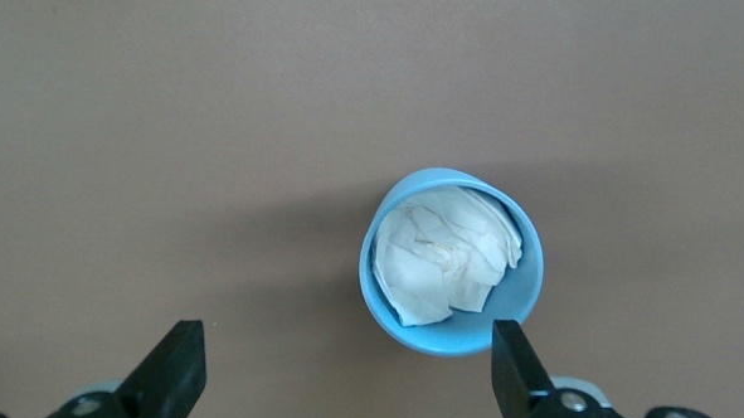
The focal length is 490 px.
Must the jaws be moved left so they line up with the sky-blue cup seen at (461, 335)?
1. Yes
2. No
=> 2.
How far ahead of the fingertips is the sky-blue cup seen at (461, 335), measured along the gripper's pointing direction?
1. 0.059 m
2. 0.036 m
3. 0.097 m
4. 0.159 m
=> 1.
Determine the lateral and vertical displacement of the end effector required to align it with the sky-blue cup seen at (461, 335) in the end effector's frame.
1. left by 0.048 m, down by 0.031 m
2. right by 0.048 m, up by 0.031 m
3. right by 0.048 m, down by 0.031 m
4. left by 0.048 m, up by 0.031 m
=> 3.
